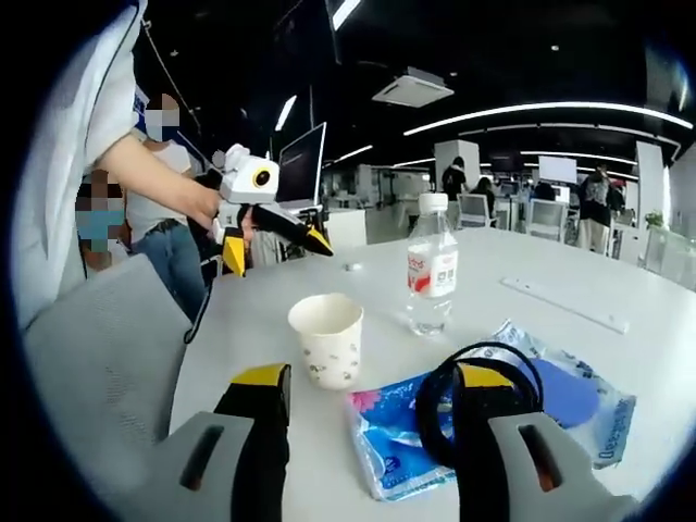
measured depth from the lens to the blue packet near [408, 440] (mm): 129
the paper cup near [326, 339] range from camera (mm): 167
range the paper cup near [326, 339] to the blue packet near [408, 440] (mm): 101
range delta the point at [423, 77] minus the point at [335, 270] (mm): 1669
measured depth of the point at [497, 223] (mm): 2903
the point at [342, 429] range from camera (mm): 157
